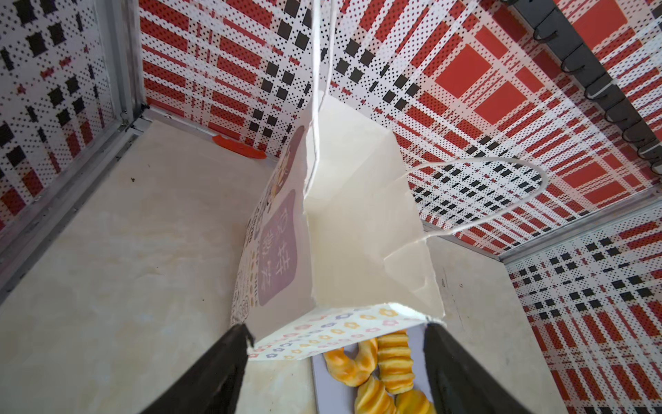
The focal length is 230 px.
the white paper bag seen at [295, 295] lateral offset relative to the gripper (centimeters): left: 2.5
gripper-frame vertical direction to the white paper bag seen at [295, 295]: down
